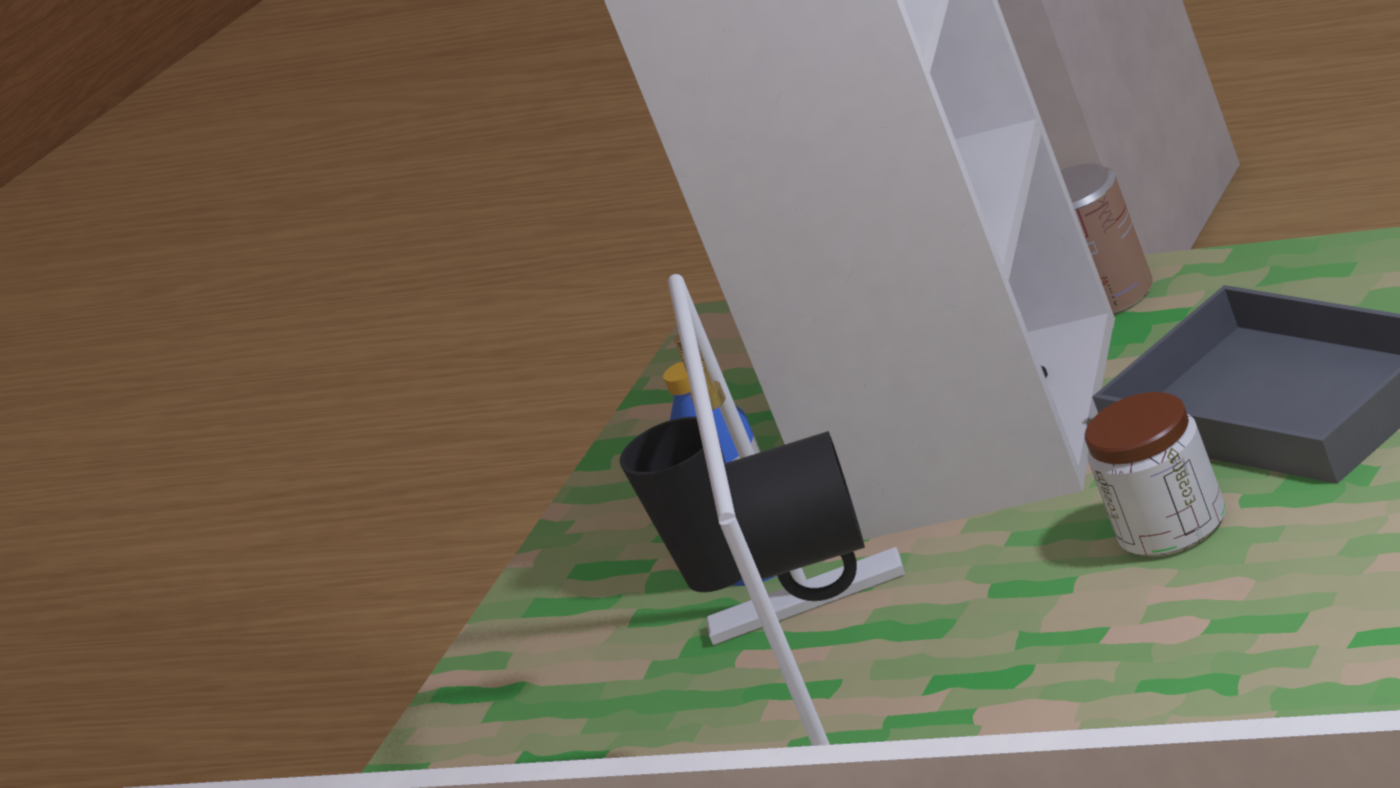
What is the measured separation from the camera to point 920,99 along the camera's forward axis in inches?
161.19

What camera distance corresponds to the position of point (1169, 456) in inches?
160.70

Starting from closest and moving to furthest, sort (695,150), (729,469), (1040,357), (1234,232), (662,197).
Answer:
(729,469), (695,150), (1040,357), (1234,232), (662,197)

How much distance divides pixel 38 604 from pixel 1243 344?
2.15 m

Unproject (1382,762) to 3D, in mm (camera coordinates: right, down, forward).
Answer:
(413, 223, 3289)

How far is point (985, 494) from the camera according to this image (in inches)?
168.04

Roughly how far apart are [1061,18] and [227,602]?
113.5cm

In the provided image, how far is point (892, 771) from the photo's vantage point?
11.319 feet

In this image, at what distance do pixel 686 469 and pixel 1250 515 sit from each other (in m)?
0.47

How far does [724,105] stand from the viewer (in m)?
4.12

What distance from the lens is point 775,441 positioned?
14.774ft

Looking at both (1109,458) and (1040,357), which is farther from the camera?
(1040,357)

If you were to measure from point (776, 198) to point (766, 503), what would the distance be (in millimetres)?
387

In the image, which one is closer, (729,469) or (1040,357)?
(729,469)

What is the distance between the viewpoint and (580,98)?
680.0 centimetres

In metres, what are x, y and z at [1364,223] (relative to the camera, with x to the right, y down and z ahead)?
(0.708, -0.182, 5.788)

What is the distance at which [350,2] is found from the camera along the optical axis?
7347 millimetres
